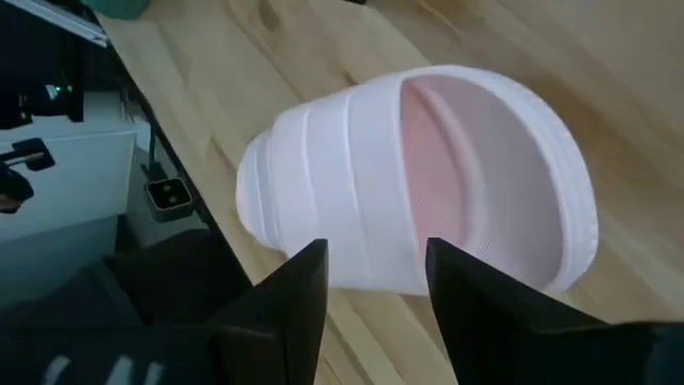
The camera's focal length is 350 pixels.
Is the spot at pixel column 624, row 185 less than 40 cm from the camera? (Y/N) Y
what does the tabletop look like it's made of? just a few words light-coloured wood
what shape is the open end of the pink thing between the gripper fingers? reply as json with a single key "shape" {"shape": "oval"}
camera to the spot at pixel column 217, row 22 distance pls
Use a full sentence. The distance from the camera to the spot at pixel column 217, row 22 is 34.0 cm.
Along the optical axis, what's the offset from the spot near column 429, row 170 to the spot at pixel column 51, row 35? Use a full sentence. The spot at pixel column 51, row 35 is farther from the camera than the spot near column 429, row 170 by 52.9 cm.
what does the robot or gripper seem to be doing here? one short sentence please it seems to be reaching to grab the pale pink container lying on its side.
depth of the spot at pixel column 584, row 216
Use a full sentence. The spot at pixel column 584, row 216 sits 10.8 cm from the camera.
